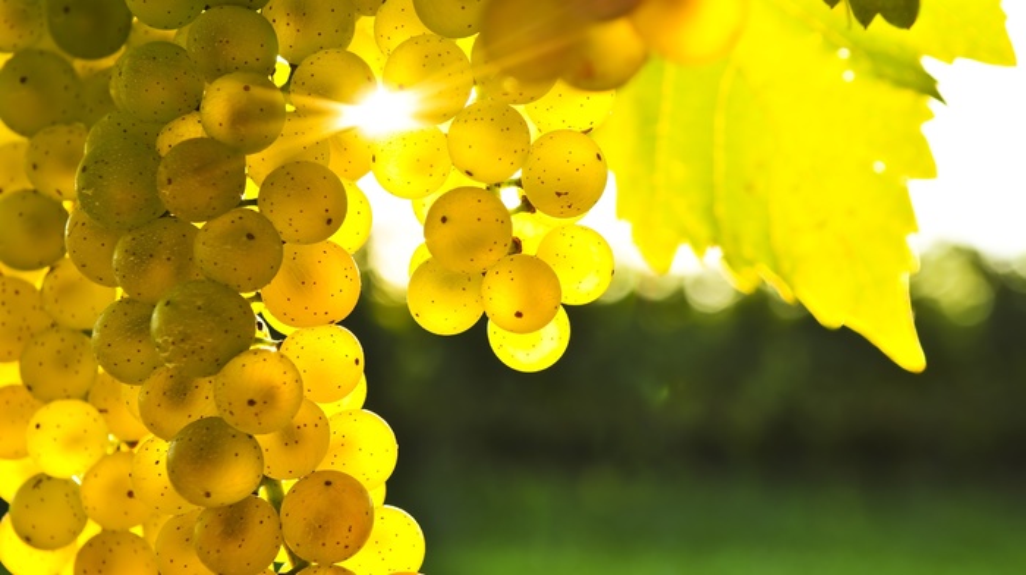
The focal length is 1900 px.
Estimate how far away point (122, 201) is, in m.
0.287
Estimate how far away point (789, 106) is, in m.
0.312
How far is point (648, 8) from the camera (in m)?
0.231
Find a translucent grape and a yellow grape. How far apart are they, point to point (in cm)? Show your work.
Translucent grape: pixel (201, 326), depth ≈ 27.4 cm
Yellow grape: pixel (314, 285), depth ≈ 28.8 cm
Difference across the image ≈ 1.6 cm
Depth difference = 28.8 − 27.4 = 1.4 cm
Straight-line distance = √(difference across the image² + depth difference²) = √(1.6² + 1.4²) = 2.1 cm
